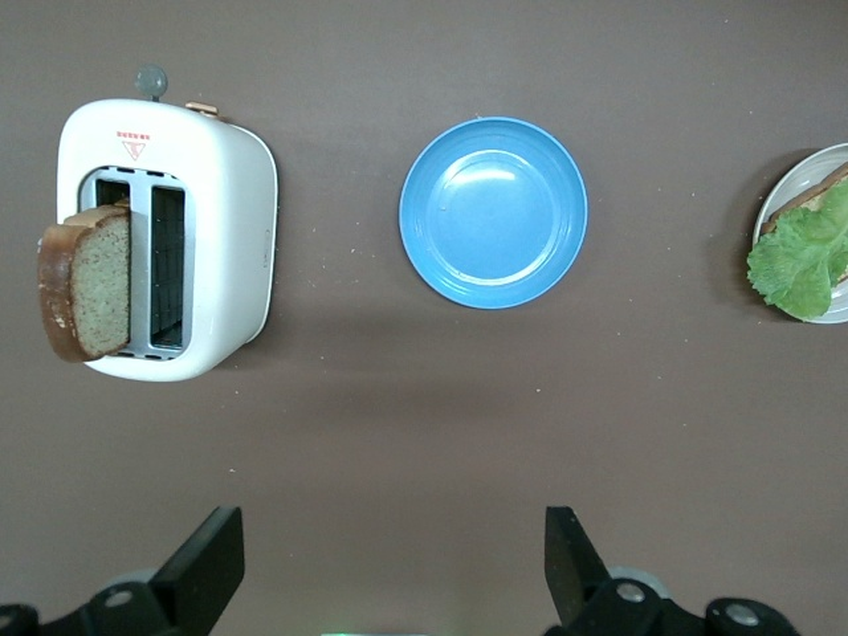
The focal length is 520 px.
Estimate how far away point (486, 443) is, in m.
0.624
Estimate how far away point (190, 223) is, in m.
0.396
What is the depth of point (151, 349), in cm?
42.1
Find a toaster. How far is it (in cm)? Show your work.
Pixel: (195, 175)
Edge pixels: (167, 105), (167, 380)
Apparent size = 380 - 105 = 275 px
True size ≈ 21.6 cm
Depth = focal length * true size / apparent size = 520 * 21.6 / 275 = 40.8 cm
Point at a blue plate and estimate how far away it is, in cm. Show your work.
Pixel: (493, 199)
Edge pixels: (492, 118), (492, 308)
Apparent size = 308 - 118 = 190 px
True size ≈ 19.6 cm
Depth = focal length * true size / apparent size = 520 * 19.6 / 190 = 53.6 cm
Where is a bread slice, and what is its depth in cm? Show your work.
Pixel: (84, 255)
Edge pixels: (84, 212), (84, 361)
Apparent size = 361 - 212 = 149 px
True size ≈ 10.4 cm
Depth = focal length * true size / apparent size = 520 * 10.4 / 149 = 36.3 cm
